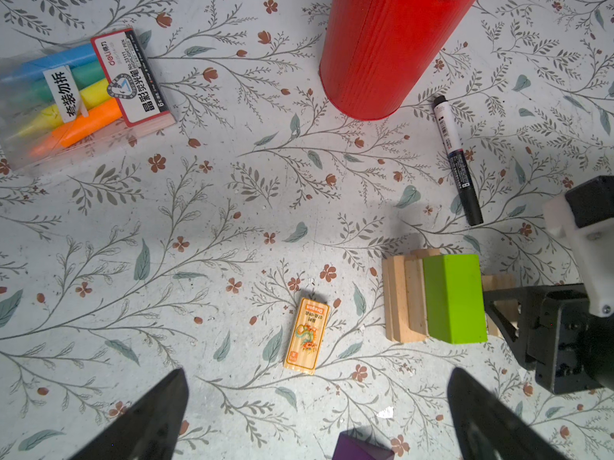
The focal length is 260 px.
If I crop a thin strip at a time from the right side, which of the purple block at (354, 452) or the lime-green block at (455, 314) stays in the picture longer?
=> the purple block
If a robot misplaced the lime-green block at (455, 314) onto the purple block at (354, 452)'s location, which direction in the image fixes it, right or left?
=> right
Would a small pan to the right move the marker at (442, 111) closer to the edge of the picture?
=> no
